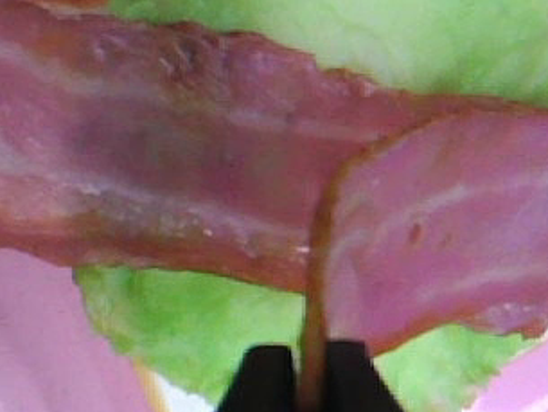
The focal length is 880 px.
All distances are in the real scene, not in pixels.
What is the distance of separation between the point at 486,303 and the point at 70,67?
92 millimetres

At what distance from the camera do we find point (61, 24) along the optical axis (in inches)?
5.74

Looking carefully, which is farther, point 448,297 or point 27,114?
point 448,297

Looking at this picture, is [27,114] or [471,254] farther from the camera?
[471,254]

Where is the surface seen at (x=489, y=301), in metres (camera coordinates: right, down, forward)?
(0.043, 0.019, 0.177)

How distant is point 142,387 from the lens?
0.578 feet

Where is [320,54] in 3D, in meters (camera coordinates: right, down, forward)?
(0.009, -0.028, 0.165)

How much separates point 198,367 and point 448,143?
0.063 meters

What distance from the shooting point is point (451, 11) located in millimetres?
172

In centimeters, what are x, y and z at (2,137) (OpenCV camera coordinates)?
(-4.4, -1.1, 14.7)

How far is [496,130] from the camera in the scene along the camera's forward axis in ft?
0.552

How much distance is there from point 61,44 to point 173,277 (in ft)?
0.155

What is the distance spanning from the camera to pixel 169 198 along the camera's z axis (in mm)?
155

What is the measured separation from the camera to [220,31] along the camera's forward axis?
0.156 m

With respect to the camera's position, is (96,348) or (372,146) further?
(96,348)

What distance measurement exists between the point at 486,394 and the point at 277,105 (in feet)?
0.331

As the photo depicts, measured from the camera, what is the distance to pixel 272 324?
0.568ft

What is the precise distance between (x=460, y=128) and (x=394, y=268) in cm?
2.9

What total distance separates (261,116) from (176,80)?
17 millimetres

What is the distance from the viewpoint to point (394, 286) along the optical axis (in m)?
0.161

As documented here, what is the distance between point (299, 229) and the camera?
0.164m
